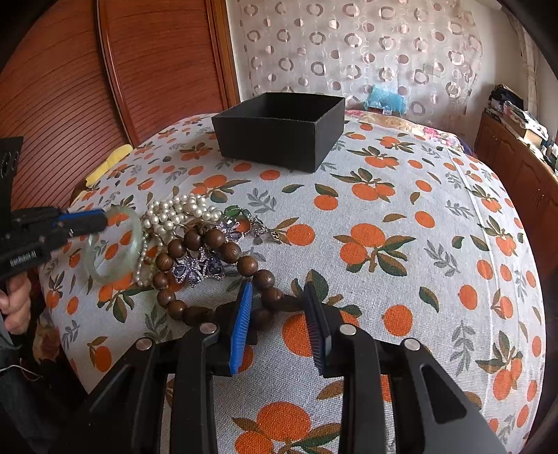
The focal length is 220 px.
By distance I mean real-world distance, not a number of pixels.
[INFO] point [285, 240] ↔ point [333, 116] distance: 16.1 centimeters
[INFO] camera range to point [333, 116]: 21.4 centimeters
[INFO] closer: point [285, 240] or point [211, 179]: Point [285, 240]
